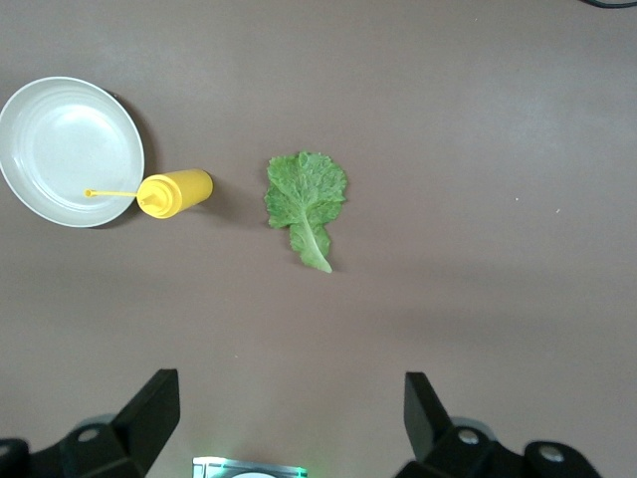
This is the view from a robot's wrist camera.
What's the spacing between the jaw tips and the leaf near (307,198)?
Options: 0.39 m | 0.26 m | 0.17 m | 0.11 m
0.39 m
